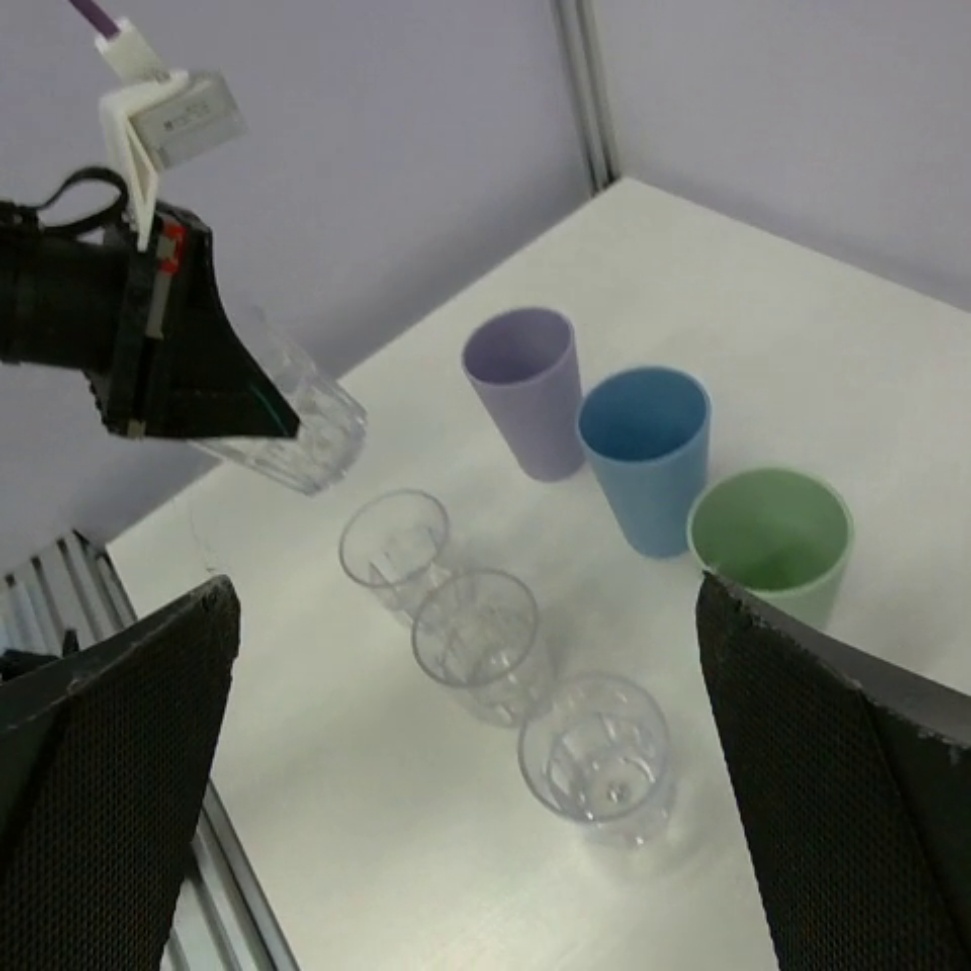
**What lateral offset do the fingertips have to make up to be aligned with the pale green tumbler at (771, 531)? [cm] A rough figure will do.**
19 cm right

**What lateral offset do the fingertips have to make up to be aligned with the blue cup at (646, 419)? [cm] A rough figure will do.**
13 cm right

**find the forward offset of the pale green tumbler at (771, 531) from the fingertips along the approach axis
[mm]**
213 mm

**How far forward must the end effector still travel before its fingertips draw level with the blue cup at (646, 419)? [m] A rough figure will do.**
0.32 m

